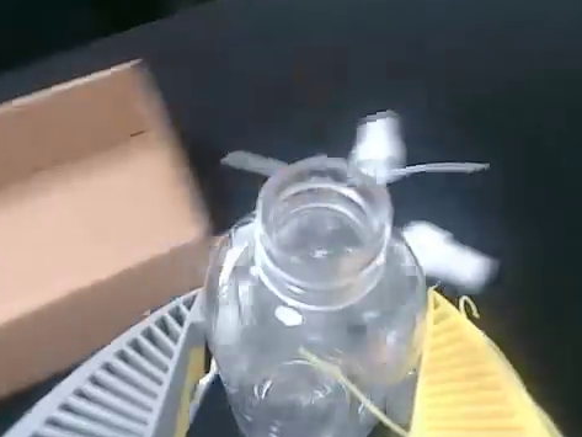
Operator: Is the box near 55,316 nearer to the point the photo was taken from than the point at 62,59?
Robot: yes
